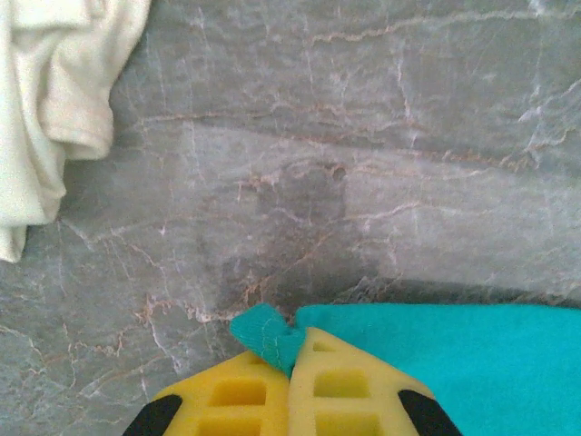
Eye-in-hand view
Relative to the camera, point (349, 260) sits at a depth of twelve centimetres.
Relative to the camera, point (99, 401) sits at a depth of twelve centimetres.
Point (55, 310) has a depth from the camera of twelve centimetres.
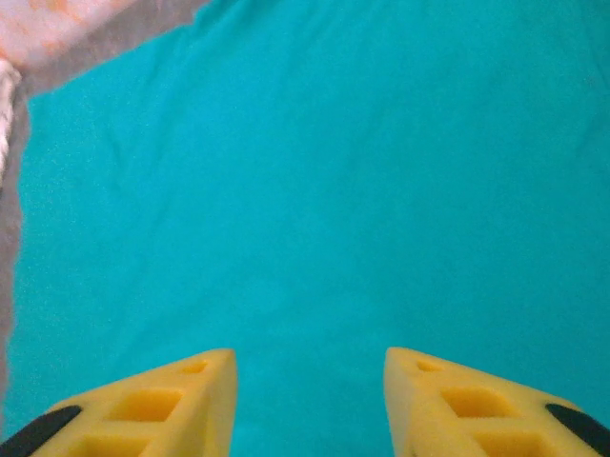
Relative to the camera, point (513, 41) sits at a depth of twenty-two centimetres.
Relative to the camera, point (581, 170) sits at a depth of nineteen centimetres.
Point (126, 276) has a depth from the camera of thirty-three centimetres.
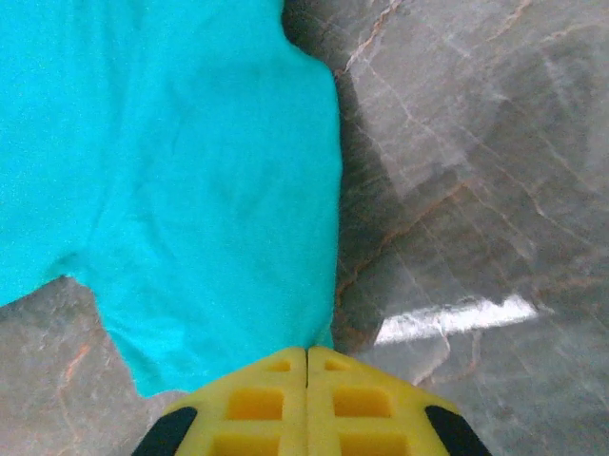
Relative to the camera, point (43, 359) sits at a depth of twenty-seven centimetres.
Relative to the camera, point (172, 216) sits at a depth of sixteen centimetres.
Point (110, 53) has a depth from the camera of fifteen centimetres.
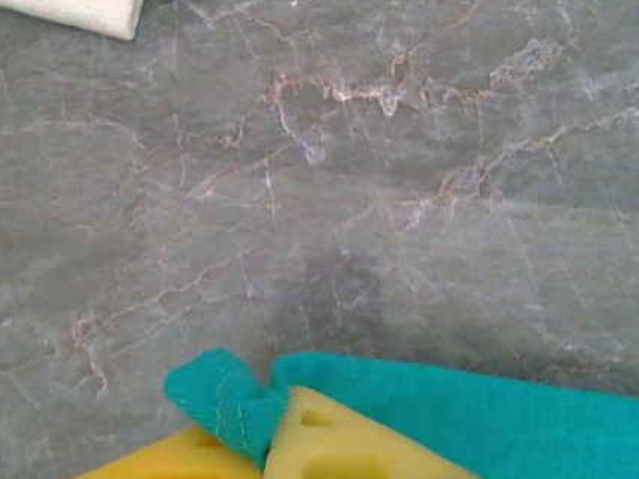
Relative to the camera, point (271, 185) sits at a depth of sixteen centimetres.
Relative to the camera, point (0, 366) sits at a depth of sixteen centimetres.
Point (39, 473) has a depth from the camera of sixteen centimetres.
